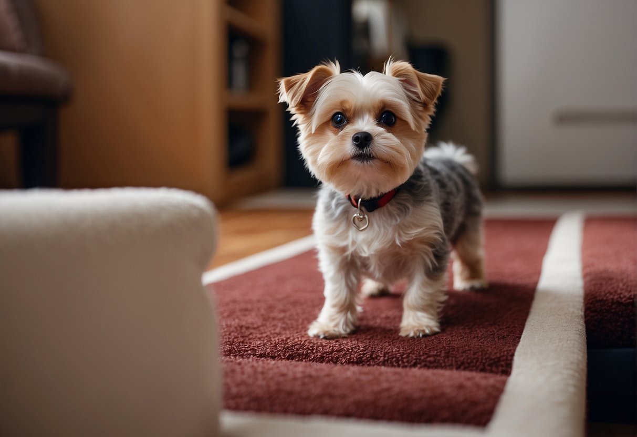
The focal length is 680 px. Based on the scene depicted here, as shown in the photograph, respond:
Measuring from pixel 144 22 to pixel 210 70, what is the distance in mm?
422

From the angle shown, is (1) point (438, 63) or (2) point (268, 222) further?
(1) point (438, 63)

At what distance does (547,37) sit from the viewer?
16.9 feet

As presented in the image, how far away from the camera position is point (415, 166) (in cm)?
132

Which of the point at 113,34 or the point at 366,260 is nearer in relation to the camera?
the point at 366,260

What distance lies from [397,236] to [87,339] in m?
0.70

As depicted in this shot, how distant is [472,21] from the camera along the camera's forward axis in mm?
5441

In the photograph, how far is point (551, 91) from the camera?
5195 millimetres

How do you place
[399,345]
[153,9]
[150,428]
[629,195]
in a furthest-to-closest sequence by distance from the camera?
[629,195], [153,9], [399,345], [150,428]

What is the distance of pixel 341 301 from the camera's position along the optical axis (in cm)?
135

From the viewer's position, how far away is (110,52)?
141 inches

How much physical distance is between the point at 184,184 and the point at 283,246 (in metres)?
1.34

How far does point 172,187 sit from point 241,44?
1.18 meters

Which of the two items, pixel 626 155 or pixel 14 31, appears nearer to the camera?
pixel 14 31

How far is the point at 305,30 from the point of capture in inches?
182

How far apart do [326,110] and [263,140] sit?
3.47m

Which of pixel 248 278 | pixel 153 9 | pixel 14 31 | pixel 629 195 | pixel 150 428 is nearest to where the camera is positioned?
pixel 150 428

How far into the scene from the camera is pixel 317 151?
136 centimetres

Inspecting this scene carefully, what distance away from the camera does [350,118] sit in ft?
4.34

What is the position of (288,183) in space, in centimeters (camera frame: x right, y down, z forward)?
(-22, -26, 498)

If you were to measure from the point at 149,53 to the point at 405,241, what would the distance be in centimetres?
269

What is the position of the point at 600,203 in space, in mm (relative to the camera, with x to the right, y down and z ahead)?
(1701, -93, 4090)

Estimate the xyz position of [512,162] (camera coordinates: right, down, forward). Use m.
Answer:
(1.54, -0.45, 5.37)
